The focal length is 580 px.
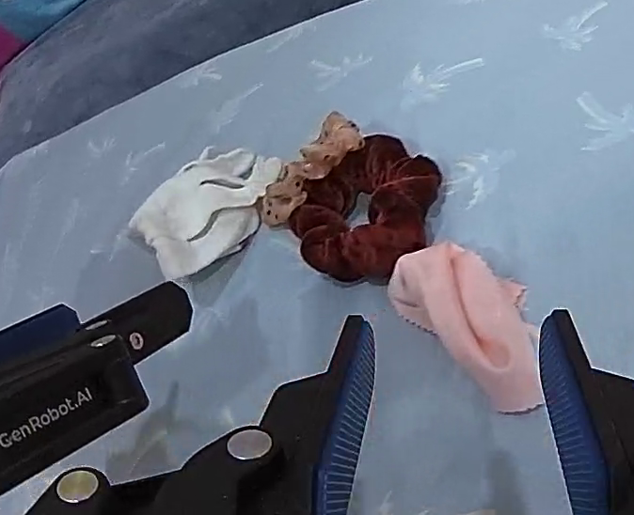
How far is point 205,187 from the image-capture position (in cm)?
33.8

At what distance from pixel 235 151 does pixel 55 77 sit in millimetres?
468

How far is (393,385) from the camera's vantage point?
0.803ft

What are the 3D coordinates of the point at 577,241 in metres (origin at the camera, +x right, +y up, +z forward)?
(0.113, 0.006, 0.238)

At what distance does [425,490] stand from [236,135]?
0.28 meters

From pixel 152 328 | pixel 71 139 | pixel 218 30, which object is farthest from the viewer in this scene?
pixel 218 30

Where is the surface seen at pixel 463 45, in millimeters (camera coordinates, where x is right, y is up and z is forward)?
(92, 137, 351)

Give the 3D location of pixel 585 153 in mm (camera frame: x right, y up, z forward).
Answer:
(130, 50, 260)

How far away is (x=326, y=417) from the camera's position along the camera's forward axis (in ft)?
0.31

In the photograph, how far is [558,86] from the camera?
29.4 cm

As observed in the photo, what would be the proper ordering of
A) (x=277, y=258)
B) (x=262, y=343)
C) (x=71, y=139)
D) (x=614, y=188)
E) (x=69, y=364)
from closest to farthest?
(x=69, y=364)
(x=614, y=188)
(x=262, y=343)
(x=277, y=258)
(x=71, y=139)

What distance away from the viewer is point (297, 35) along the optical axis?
45.6 centimetres

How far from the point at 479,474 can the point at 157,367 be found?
189 millimetres

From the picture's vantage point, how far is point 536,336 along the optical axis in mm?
224

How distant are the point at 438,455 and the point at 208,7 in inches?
23.11

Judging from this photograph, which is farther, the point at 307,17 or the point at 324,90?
the point at 307,17

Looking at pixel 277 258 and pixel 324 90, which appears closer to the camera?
pixel 277 258

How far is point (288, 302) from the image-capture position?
0.30 metres

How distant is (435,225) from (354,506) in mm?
139

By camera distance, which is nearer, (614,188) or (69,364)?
(69,364)

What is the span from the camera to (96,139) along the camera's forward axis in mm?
532

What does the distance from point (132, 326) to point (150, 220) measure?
0.515 ft

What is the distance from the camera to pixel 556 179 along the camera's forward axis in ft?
0.86
